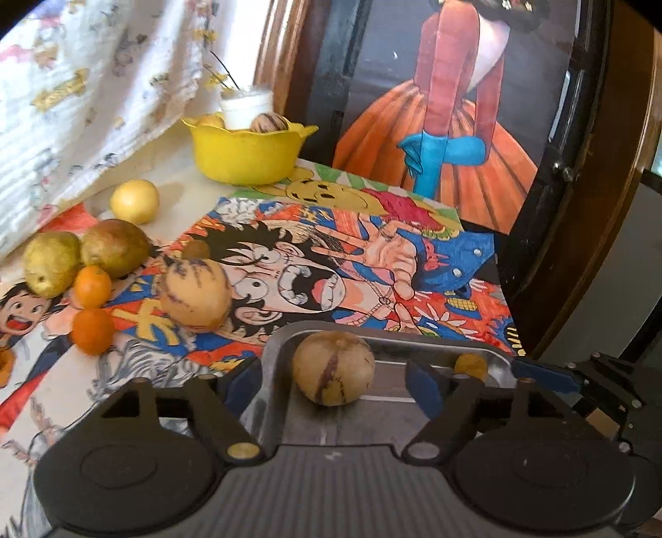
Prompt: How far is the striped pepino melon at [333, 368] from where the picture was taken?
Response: 16.4 centimeters.

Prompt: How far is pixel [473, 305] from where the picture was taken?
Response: 30.6 centimeters.

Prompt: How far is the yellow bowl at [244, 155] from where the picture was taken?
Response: 39.1 centimeters.

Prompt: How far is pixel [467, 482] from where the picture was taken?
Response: 4.6 centimeters.

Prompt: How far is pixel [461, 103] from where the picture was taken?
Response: 65.8 centimeters.

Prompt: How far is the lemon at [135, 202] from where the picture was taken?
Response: 28.0 centimeters.

